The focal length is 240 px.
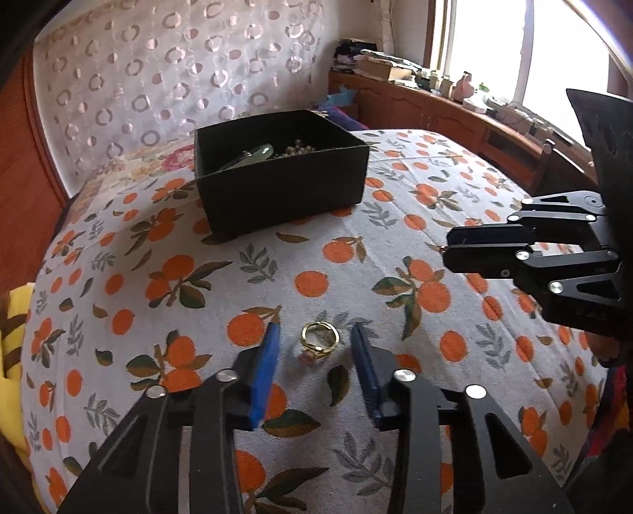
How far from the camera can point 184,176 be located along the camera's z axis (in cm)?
24.6

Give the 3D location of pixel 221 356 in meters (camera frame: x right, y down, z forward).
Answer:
(-0.052, 0.048, 0.121)

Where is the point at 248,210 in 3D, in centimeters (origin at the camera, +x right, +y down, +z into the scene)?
(-4.8, -4.1, 16.5)

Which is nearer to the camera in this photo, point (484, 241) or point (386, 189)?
point (484, 241)

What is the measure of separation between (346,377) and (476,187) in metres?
0.289

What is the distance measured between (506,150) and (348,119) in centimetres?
87.3

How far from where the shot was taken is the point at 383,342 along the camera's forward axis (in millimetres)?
129

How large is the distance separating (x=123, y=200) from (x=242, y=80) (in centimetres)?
191.4

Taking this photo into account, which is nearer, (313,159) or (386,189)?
(313,159)

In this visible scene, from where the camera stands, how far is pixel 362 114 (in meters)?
1.622

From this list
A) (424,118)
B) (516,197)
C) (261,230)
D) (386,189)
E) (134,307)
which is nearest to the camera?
(134,307)

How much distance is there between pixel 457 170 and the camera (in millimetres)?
281

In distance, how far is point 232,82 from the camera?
1425 mm

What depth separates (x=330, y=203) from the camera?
0.630ft

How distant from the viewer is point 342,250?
0.568 ft

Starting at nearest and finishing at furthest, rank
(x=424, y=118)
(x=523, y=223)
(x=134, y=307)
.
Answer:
(x=523, y=223) → (x=134, y=307) → (x=424, y=118)

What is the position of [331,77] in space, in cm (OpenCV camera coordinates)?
(14.0, -173.2, 169.1)

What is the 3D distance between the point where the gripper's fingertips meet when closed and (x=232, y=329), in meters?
0.048

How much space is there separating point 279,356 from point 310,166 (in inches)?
4.86

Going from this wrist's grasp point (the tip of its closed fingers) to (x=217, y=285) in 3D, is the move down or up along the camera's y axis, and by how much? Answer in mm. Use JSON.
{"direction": "up", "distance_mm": 24}

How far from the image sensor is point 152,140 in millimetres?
1419

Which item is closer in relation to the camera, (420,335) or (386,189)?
(420,335)

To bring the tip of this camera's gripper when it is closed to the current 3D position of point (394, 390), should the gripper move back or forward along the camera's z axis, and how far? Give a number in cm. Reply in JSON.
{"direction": "back", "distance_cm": 5.9}

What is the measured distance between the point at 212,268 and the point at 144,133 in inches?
80.52

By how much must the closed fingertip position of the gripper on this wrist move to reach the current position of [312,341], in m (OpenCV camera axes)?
(-0.002, 0.005, -0.001)

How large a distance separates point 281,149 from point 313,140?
3.8 cm

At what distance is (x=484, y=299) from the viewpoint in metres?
0.147
